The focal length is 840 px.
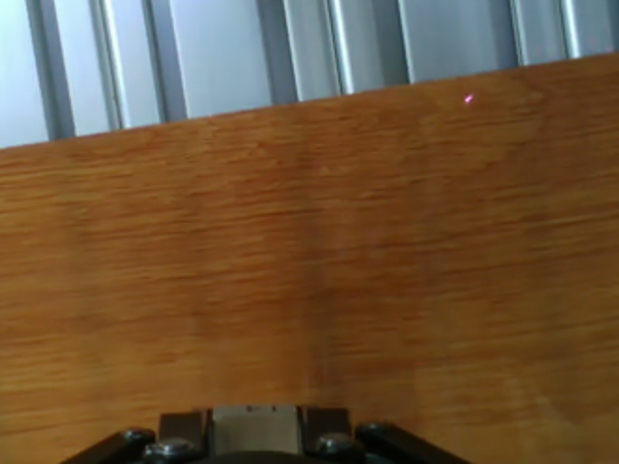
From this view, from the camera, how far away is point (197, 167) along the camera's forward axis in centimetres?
29.0

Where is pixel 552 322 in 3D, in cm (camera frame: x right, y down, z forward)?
(8.4, 3.1, 29.9)

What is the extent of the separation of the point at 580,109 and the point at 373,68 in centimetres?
7.3

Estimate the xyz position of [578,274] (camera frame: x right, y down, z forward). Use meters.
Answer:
(0.093, 0.014, 0.299)

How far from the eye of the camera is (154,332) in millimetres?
294

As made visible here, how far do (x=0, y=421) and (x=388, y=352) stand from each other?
137 millimetres

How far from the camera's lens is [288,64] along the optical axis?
0.960ft

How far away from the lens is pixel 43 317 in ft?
0.958

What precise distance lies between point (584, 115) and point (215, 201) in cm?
13.0

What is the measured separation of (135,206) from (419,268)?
3.97 inches

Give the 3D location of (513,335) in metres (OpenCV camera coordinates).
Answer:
(0.070, 0.036, 0.299)

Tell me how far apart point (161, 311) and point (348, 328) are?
65 millimetres

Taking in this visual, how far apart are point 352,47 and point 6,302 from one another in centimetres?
15.0

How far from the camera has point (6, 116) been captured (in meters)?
0.290

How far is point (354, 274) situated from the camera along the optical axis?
0.296 m

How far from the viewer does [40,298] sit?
29.1 centimetres

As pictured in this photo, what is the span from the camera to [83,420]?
0.966ft

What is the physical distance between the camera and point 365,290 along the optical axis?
29.6 cm
